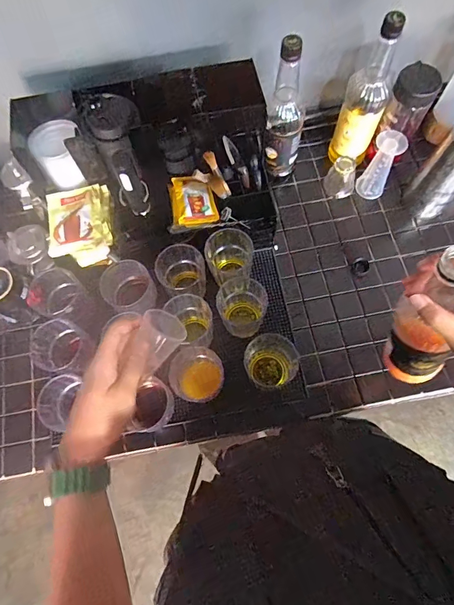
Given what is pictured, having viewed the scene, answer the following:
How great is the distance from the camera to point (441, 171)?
637mm

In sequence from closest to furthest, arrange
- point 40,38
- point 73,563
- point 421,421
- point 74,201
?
point 73,563
point 74,201
point 40,38
point 421,421

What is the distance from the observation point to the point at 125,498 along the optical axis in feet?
4.456

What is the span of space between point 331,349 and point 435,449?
1.056 meters

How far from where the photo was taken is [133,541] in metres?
1.349

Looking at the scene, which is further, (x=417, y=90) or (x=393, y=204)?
(x=393, y=204)

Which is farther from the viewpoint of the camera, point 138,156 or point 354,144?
point 354,144

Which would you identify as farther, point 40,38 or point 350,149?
point 40,38

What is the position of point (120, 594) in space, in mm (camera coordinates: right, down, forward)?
(-97, 269, 351)

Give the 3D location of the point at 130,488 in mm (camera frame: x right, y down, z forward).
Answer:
(-346, 666, 1366)

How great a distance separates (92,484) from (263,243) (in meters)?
0.503

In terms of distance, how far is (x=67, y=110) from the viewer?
658 mm

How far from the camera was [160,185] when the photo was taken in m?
0.679

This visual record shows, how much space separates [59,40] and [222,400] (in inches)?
38.15

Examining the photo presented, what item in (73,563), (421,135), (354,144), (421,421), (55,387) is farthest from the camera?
(421,421)

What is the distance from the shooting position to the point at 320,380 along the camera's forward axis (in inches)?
25.84

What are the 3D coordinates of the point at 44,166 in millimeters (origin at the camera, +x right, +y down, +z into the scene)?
(-305, -228, 639)

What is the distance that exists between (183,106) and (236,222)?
0.698ft

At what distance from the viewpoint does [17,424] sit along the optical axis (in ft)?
2.154

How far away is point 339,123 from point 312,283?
0.310 metres

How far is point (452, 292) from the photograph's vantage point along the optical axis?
349mm

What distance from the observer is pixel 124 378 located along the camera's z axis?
1.284ft

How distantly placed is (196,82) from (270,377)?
51.4 cm
